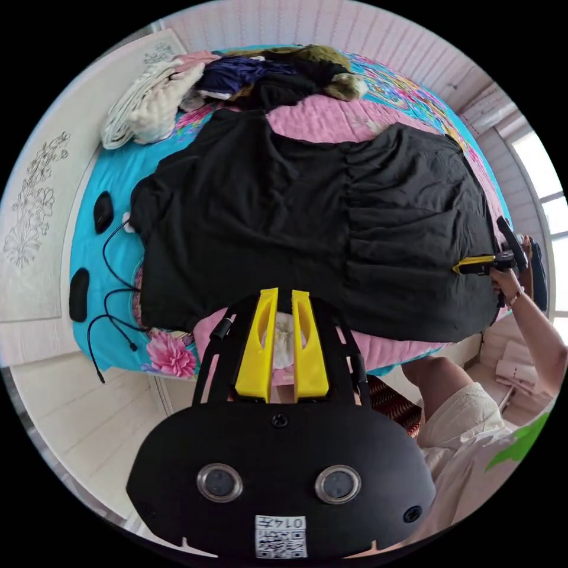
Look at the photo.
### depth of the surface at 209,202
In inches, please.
Depth: 12.5 in.

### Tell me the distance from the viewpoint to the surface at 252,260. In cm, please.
About 31.5 cm from the camera.

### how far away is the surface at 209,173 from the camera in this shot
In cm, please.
That's 31.5 cm.

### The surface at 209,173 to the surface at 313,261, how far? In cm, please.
I get 32.4 cm.

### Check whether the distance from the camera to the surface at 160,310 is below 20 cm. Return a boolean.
false

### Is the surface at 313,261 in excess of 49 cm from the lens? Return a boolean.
false

